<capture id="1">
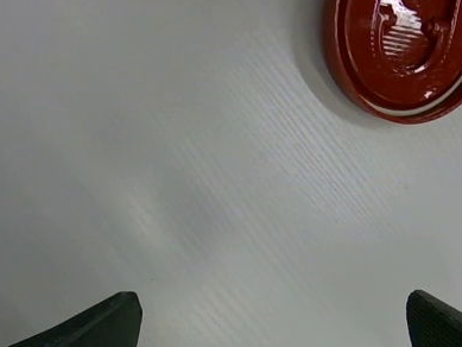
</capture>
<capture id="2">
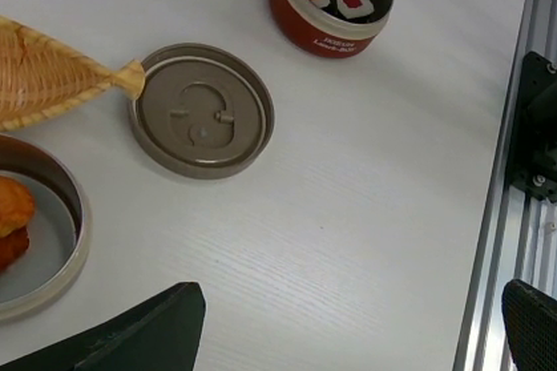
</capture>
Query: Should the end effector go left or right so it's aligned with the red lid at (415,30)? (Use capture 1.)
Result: right
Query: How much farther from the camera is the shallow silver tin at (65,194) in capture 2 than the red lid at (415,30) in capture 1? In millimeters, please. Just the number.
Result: 63
